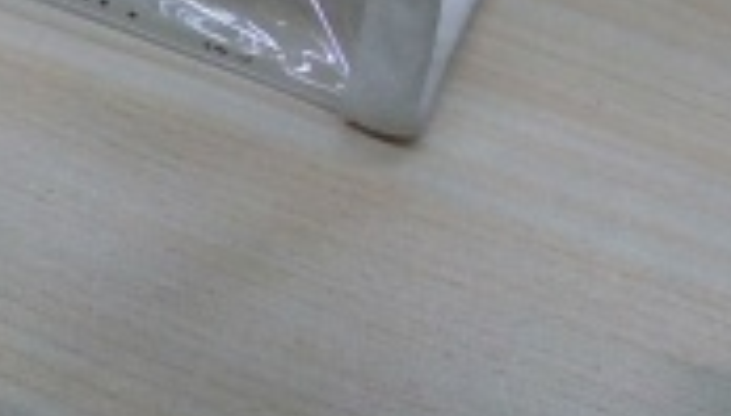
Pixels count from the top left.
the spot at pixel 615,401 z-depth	106 millimetres
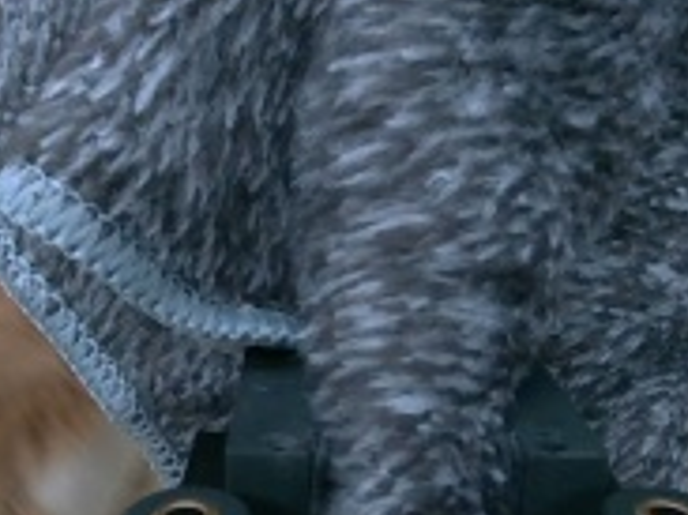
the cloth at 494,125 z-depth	80 millimetres
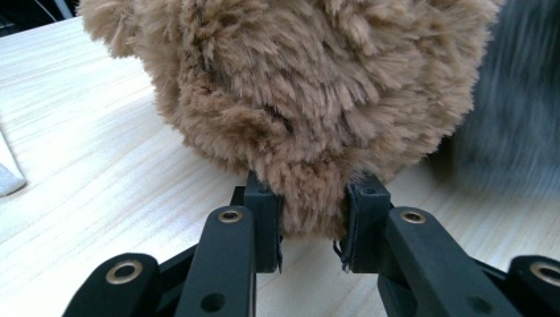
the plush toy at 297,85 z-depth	75 millimetres
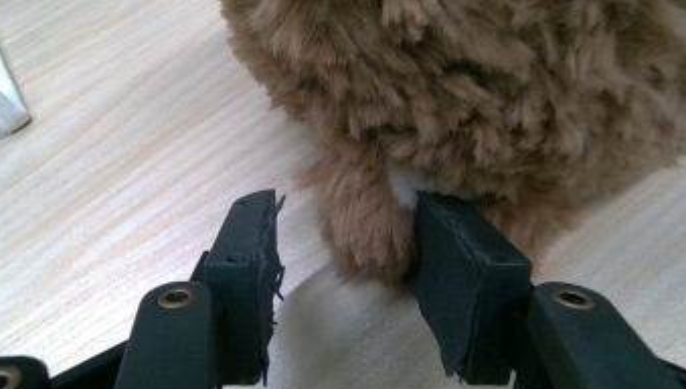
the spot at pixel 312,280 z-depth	117 millimetres
